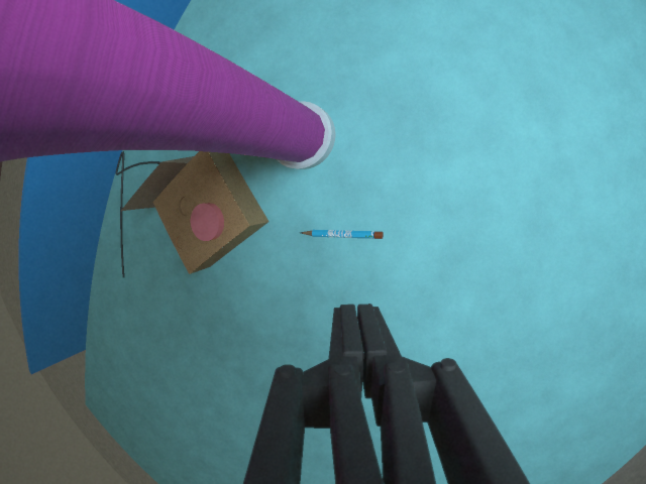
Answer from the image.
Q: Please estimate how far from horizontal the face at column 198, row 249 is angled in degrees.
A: 0
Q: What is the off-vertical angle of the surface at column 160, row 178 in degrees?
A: 0
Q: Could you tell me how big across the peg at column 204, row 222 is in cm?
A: 5.1
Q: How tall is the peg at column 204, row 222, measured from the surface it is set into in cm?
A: 1.2
